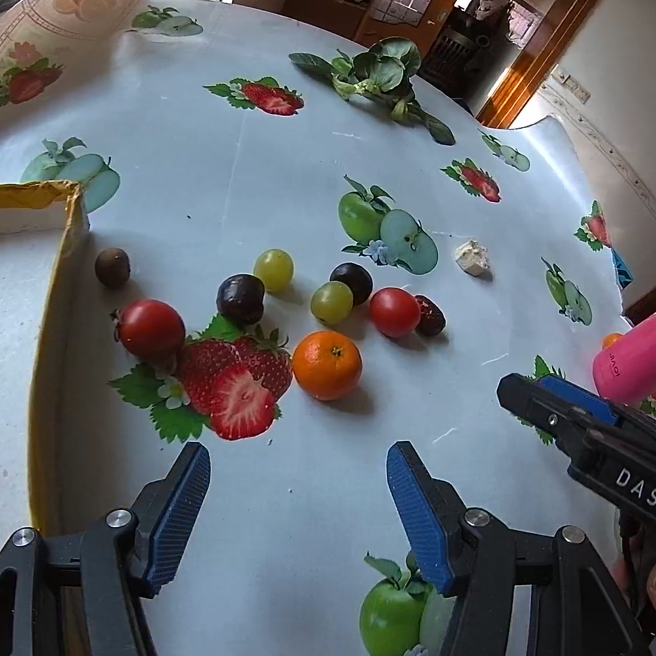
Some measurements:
Of the small white crumb at (472, 256) and the small orange at (326, 357), which sits deeper in the scene? Answer: the small white crumb
How wide is the small orange at (326, 357) where the fingers would close on it? Answer: 3.5 cm
how far the small white crumb at (472, 256) from the small orange at (326, 357) Answer: 18.2 cm
